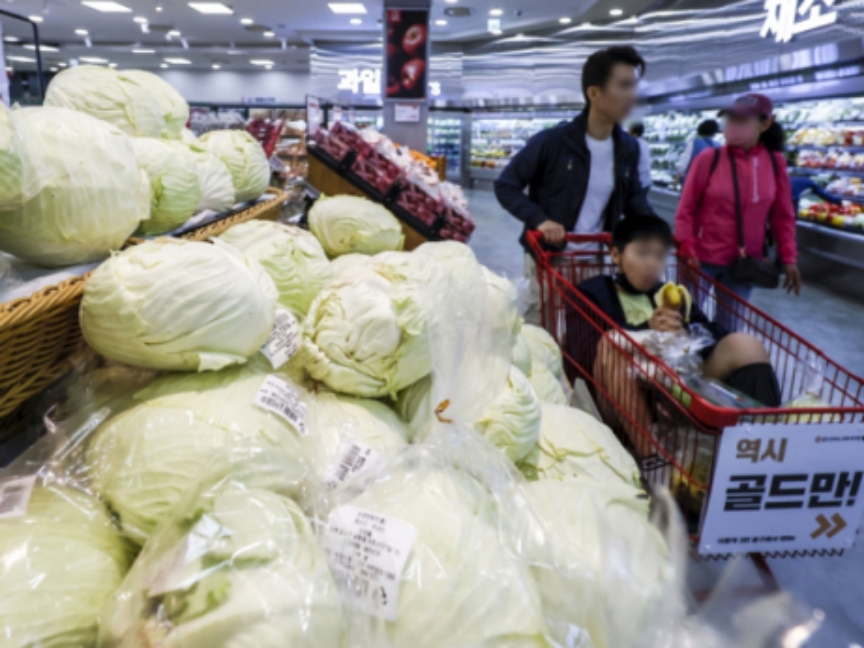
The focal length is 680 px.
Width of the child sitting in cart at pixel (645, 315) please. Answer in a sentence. Measured across, the child sitting in cart at pixel (645, 315) comes to 0.34 meters.
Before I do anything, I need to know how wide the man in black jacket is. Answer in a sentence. Edge to edge, the man in black jacket spans 0.49 meters.
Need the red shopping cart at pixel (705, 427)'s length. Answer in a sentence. The actual length of the red shopping cart at pixel (705, 427) is close to 0.82 meters.
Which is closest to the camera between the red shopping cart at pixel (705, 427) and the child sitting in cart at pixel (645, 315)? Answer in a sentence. Between the red shopping cart at pixel (705, 427) and the child sitting in cart at pixel (645, 315), the lens is nearest to the red shopping cart.
